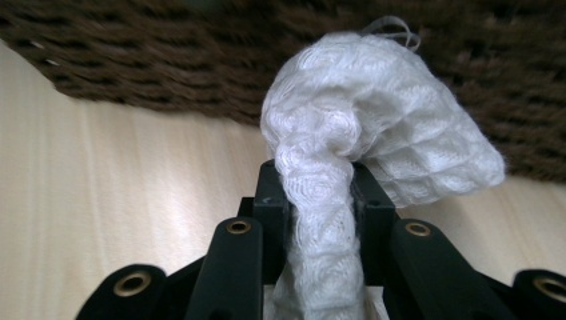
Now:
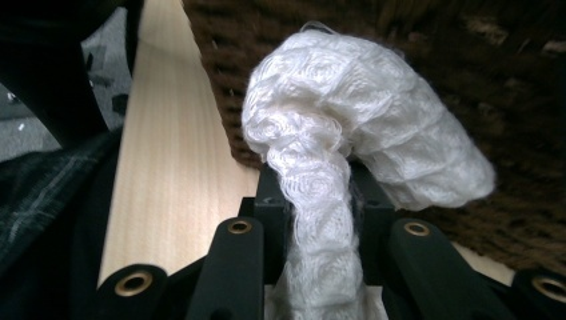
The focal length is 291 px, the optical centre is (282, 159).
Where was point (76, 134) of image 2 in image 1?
out of view
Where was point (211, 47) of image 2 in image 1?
out of view
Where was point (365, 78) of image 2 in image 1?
moved
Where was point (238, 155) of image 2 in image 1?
[59, 86]
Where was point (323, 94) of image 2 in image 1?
moved
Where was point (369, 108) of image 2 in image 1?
moved
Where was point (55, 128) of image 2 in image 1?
out of view
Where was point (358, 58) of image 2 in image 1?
moved
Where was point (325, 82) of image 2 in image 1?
moved
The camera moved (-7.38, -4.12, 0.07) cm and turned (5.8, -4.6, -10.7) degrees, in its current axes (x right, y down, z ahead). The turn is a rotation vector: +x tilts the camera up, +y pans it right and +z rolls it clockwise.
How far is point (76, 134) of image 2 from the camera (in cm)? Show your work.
In image 1: out of view, so can't triangulate
Depth by eye ≈ 33.5 cm
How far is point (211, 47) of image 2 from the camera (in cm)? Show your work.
In image 1: out of view, so can't triangulate
Depth by eye ≈ 10.6 cm
